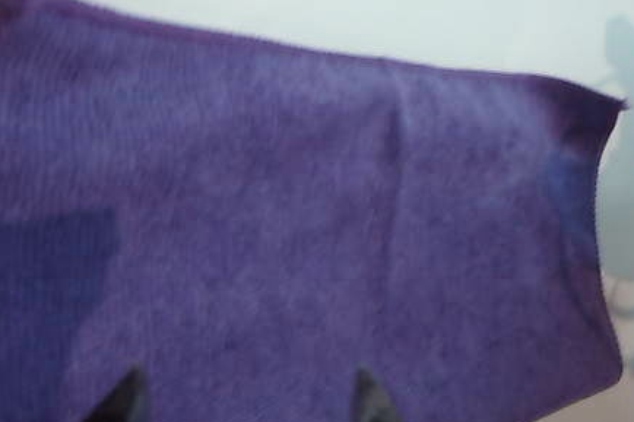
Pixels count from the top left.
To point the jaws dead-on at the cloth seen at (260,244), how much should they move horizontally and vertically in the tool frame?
left 0.8 centimeters, then down 4.7 centimeters
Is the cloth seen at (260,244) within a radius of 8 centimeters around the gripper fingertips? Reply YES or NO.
NO
